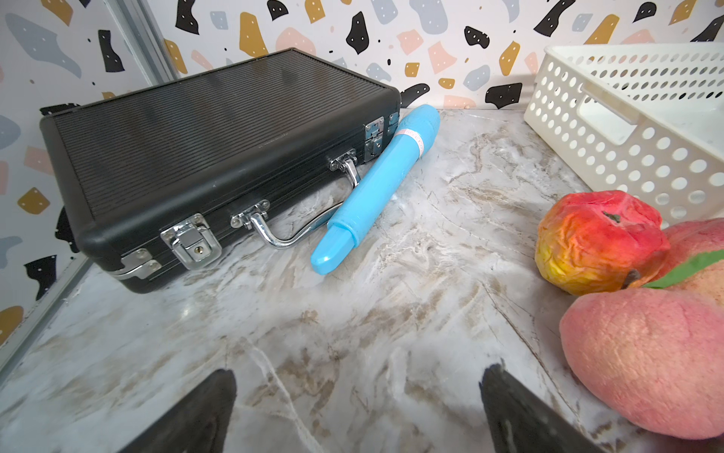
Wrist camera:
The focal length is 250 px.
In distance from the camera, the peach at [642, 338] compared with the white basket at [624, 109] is closer.
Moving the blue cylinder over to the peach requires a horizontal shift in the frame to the right.
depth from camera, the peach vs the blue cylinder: closer
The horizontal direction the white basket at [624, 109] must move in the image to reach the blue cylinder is left.
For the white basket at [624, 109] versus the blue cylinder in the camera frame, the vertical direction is up.
